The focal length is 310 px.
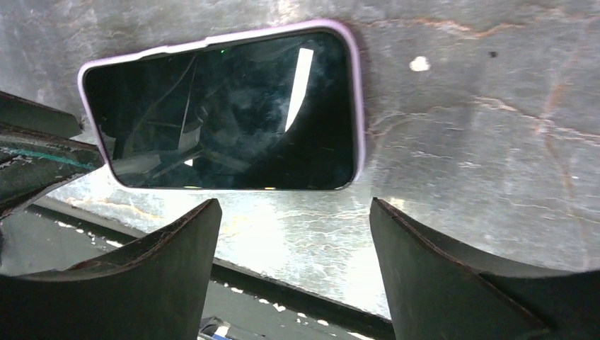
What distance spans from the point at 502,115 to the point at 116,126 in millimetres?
194

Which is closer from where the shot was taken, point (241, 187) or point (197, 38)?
point (197, 38)

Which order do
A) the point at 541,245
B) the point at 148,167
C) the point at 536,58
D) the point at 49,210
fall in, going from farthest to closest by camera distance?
the point at 49,210
the point at 148,167
the point at 541,245
the point at 536,58

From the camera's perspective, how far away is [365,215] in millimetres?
166

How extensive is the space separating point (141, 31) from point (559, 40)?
0.185 metres

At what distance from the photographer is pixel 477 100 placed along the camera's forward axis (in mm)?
128

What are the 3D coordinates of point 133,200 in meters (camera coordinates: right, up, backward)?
(-0.116, -0.021, -0.212)

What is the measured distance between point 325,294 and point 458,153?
0.397 feet

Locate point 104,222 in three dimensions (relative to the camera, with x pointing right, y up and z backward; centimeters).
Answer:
(-14.9, -3.9, -23.1)

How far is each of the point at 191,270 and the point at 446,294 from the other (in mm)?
82

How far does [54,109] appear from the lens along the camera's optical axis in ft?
0.586

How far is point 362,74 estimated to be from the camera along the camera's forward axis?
5.36 inches

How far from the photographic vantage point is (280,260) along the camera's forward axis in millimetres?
197

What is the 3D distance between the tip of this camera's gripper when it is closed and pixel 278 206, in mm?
32

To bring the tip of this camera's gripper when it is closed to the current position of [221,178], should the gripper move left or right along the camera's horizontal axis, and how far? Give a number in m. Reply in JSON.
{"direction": "left", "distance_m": 0.042}

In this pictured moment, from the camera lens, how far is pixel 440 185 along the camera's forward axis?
0.148 meters

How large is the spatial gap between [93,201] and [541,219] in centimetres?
27.9

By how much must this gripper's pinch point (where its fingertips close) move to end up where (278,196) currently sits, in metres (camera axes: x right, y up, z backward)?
(-0.010, 0.003, -0.027)

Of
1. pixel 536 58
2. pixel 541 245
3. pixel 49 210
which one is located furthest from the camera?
pixel 49 210

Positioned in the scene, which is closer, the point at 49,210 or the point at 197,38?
the point at 197,38

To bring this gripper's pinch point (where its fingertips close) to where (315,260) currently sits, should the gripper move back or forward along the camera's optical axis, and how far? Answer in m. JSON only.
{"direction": "forward", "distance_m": 0.040}

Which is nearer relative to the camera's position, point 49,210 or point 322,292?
point 322,292

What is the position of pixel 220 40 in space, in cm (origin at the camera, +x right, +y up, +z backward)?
(-3.6, 5.9, -13.8)

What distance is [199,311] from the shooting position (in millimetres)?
119

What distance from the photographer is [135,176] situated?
0.186 metres

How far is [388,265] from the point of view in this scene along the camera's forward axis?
121 mm

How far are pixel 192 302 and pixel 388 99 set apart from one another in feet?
0.379
